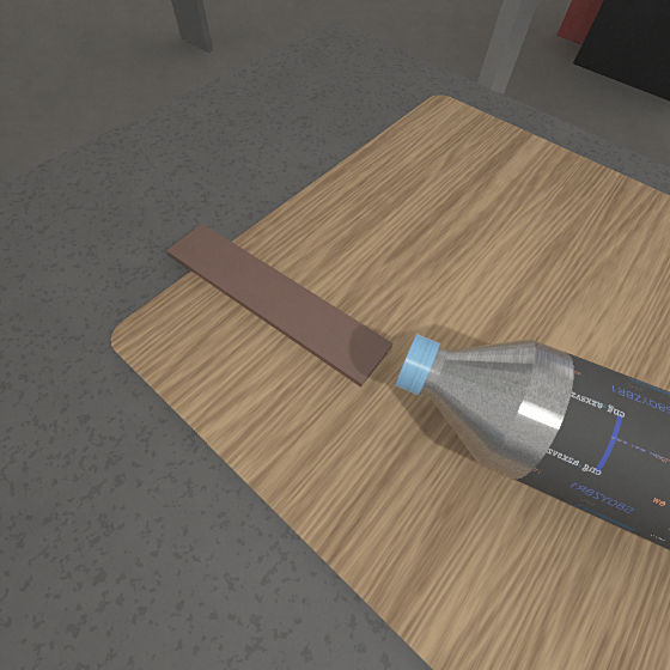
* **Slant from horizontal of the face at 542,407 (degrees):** 23
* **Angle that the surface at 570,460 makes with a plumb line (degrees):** 40
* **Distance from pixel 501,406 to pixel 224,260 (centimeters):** 20.5
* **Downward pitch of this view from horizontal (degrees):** 59
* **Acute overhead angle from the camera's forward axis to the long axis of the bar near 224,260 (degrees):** 56
